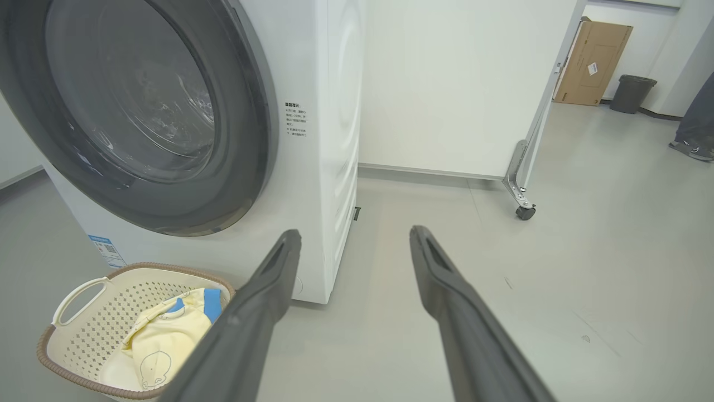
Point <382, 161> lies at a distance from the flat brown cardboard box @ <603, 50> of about 2558 millimetres.
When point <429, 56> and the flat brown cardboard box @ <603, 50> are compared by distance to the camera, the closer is point <429, 56>.
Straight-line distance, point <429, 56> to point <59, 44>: 849 millimetres.
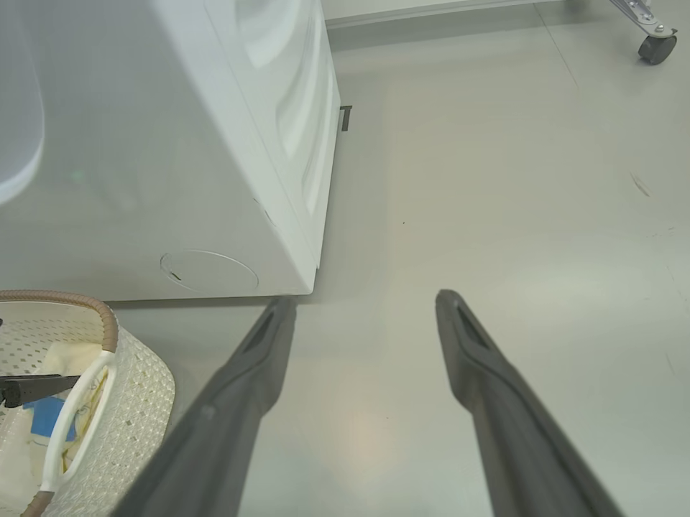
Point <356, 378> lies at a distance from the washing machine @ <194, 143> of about 284 millimetres.
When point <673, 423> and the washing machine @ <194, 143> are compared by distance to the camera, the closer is the washing machine @ <194, 143>.
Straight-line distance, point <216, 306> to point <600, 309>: 468 millimetres.
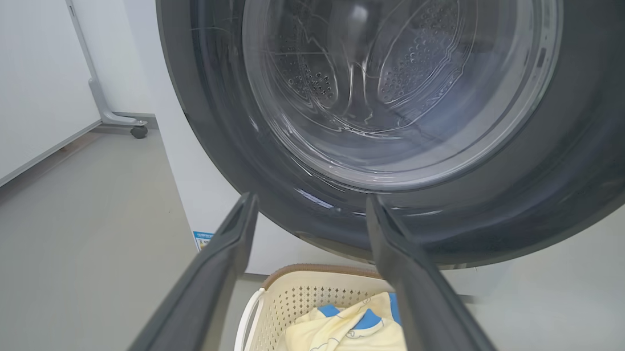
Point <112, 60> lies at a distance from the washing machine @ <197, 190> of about 843 millimetres.
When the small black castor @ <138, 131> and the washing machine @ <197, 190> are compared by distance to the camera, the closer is the washing machine.
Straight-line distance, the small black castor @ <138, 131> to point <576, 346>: 1350 millimetres.
